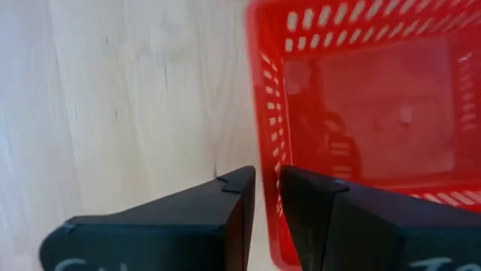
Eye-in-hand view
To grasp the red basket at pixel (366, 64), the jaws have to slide right.
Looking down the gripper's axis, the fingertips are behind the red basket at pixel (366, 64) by 5.9 cm.
